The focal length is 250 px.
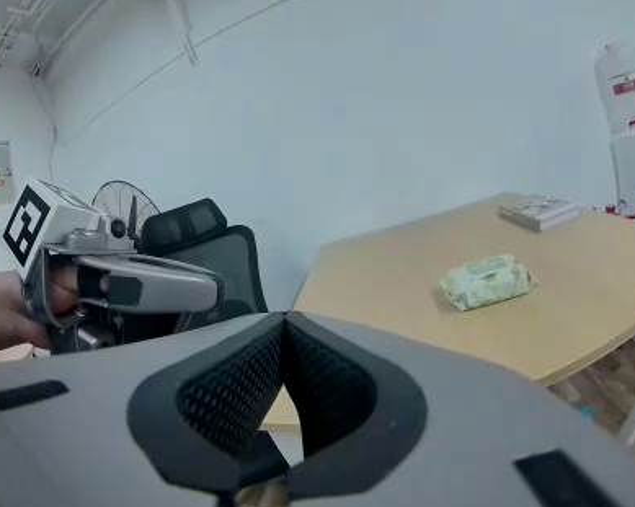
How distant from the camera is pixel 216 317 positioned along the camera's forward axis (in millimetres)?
956

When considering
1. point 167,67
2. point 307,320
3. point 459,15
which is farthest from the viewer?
point 167,67

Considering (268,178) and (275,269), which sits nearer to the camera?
(268,178)

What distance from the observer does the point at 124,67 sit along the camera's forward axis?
112.4 centimetres

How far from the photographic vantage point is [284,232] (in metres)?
1.35

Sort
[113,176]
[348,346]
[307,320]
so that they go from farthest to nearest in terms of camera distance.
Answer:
[113,176]
[307,320]
[348,346]

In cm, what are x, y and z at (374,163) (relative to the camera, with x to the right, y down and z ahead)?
(29.5, -44.0, 116.7)

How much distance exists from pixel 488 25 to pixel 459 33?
20.1 cm

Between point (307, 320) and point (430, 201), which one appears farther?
point (430, 201)

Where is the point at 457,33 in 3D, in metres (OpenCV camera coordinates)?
(0.782, -1.080, 0.874)

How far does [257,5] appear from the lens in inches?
36.58

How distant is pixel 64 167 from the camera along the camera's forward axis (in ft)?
4.88

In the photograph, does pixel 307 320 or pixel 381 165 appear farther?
pixel 381 165

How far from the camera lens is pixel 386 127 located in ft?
3.61

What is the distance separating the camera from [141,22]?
3.222ft

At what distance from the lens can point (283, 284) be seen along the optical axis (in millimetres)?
1461

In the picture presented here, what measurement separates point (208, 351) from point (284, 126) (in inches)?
50.91

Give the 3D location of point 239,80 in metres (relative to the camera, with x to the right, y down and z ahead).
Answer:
(-0.430, -0.954, 1.100)

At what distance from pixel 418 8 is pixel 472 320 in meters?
1.45

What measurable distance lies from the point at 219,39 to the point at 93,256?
5.192ft

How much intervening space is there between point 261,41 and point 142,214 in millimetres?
1162

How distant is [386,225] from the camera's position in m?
1.26

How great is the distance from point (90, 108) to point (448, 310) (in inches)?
100.78
